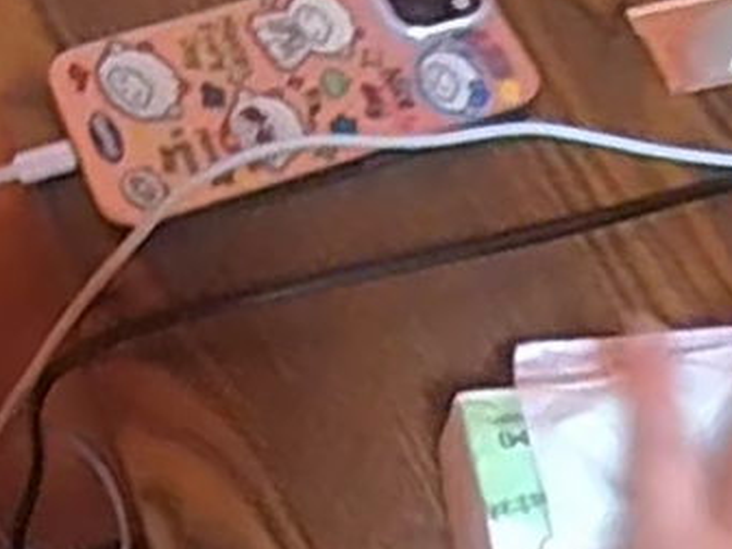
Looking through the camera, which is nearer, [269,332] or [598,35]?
[269,332]

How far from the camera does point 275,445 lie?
1.287 feet

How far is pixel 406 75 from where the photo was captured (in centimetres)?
44.9

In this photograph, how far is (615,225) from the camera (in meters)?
0.440

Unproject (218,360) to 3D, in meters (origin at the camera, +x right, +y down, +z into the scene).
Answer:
(-0.042, 0.024, 0.403)

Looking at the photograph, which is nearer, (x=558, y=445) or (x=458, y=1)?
(x=558, y=445)

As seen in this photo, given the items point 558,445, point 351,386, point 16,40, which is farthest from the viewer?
point 16,40

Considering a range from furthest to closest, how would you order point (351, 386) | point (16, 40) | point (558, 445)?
point (16, 40) → point (351, 386) → point (558, 445)

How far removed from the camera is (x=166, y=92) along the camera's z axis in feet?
1.435

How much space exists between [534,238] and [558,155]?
0.031m

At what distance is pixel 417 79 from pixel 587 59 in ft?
0.191

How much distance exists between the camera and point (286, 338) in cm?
40.9

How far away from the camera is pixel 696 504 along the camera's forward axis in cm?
33.1

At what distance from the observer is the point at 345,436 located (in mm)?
396

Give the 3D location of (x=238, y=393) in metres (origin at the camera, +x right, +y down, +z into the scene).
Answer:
(-0.036, 0.033, 0.399)

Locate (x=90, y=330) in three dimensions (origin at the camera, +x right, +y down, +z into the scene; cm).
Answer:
(-8.0, 1.6, 40.9)

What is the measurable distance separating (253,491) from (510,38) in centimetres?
17.2

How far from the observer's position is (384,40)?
1.495ft

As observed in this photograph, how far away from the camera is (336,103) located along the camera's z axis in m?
0.442

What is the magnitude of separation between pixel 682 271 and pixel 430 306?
78mm

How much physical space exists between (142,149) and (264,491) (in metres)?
0.112

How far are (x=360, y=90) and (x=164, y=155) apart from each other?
0.065 meters

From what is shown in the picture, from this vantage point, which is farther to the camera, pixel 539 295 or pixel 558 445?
pixel 539 295
